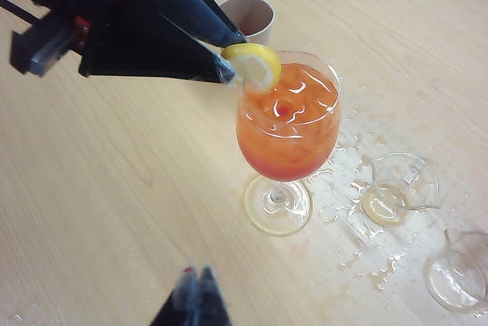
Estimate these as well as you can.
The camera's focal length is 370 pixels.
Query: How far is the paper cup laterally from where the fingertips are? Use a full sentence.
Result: Centering the tool tip on the paper cup calls for a sideways translation of 2 centimeters to the right.
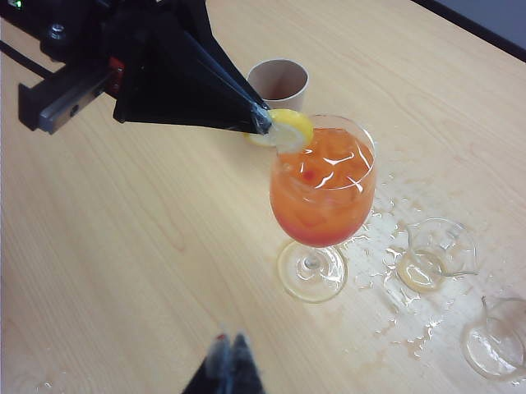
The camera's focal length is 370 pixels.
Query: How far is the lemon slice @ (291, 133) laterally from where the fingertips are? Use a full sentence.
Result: Centering the tool tip on the lemon slice @ (291, 133) calls for a sideways translation of 2 centimeters to the right.
